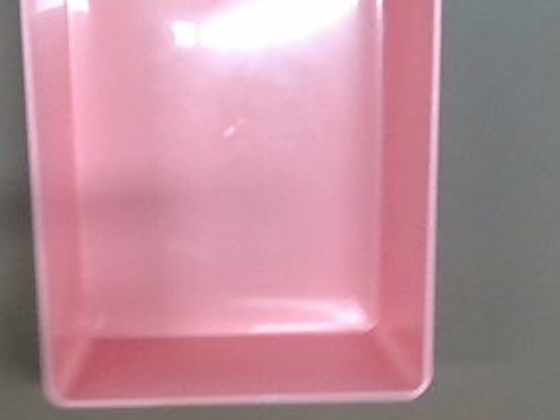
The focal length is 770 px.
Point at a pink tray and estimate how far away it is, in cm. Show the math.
Pixel: (229, 375)
Edges: (27, 140), (435, 126)
Size in pixels = sqrt((435 - 27)^2 + (140 - 126)^2) = 408 px
Physical size ≈ 24.5 cm
Distance from the camera = focal length * physical size / size in pixels = 770 * 24.5 / 408 = 46.2 cm
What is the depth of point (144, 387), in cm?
50.0
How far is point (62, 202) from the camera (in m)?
0.519
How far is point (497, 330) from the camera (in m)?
0.574
